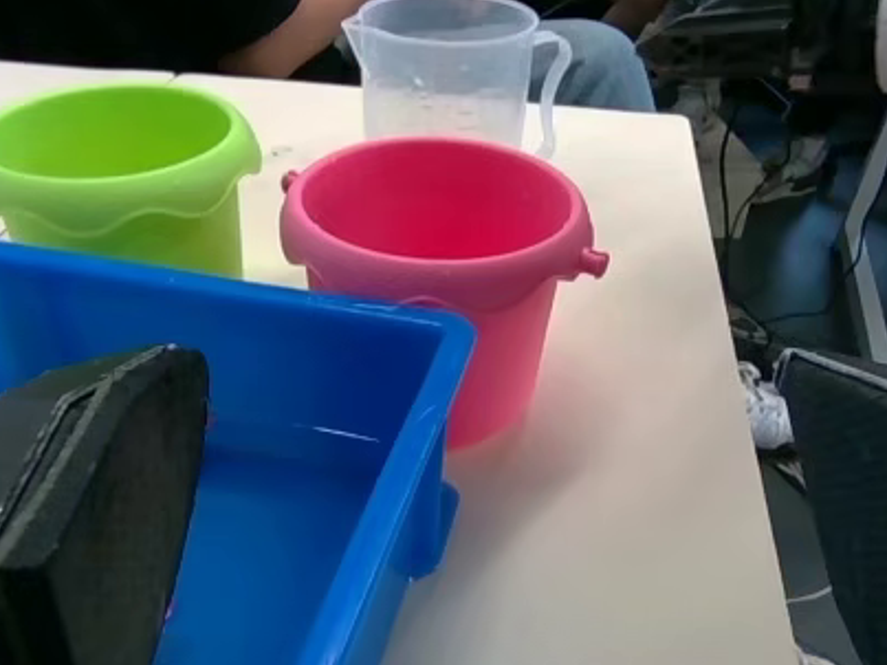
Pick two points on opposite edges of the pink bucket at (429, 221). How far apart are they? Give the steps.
Actual size ≈ 11.1 cm
Edge pixels: (362, 143), (541, 349)
Apparent size = √((541 − 362)² + (349 − 143)²) = 273 px
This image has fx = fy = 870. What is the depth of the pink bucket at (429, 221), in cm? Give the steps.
Depth = focal length × actual size ÷ apparent size = 870 × 11.1 ÷ 273 = 35.4 cm
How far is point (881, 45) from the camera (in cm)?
31.8
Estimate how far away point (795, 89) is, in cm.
35.2
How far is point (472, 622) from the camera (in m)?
0.28
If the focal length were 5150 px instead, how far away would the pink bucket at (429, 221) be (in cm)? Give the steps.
Depth = focal length × actual size ÷ apparent size = 5150 × 11.1 ÷ 273 = 209.4 cm
